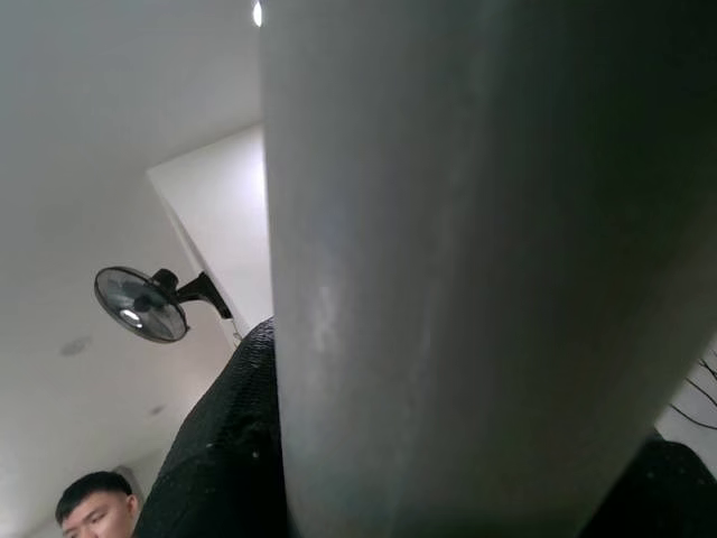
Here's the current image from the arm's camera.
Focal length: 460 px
What's the range from the camera to the spot at pixel <449, 312>? (in inches) Roughly is fine. Format: JSON -> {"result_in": 2}
Tell me the distance between the spot at pixel <550, 387> and the spot at pixel <324, 339>. (in inches) Roughly is fine. Format: JSON -> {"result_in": 1}
Quick one: how much further out is the spot at pixel <157, 48> than the spot at pixel <489, 356>? (in inches) Roughly is fine. Format: JSON -> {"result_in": 29}
Is the spot at pixel <487, 285> more distant from the camera than 4 inches? Format: JSON -> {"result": false}
Where along the depth axis is the spot at pixel <550, 387>, counting from the camera? (in inches) Roughly is fine. Format: JSON -> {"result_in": 2}
How far into the scene is the spot at pixel <324, 339>, counting from the camera? (in inches) Roughly is fine. Format: JSON -> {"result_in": 2}
